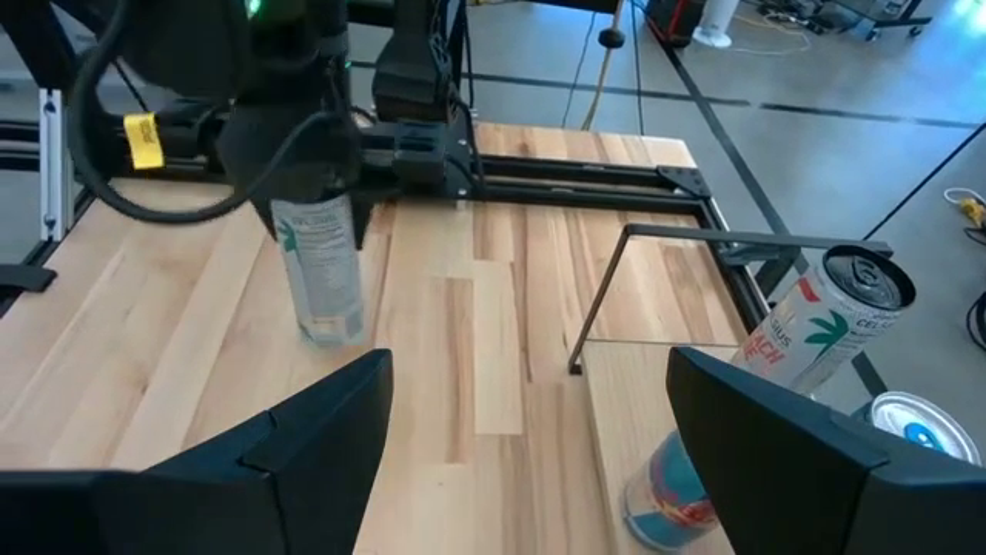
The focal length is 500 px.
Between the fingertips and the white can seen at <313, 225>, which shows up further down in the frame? the fingertips
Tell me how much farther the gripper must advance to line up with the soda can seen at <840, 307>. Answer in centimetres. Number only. 18.1
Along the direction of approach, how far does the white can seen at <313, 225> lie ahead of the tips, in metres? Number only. 0.231
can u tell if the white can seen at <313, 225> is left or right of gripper left
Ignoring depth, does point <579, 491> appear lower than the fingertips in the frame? yes
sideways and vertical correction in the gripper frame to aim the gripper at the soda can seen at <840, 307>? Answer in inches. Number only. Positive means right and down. [+8.0, +2.6]
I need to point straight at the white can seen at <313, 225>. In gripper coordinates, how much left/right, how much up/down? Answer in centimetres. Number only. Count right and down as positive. [-12.8, +2.8]
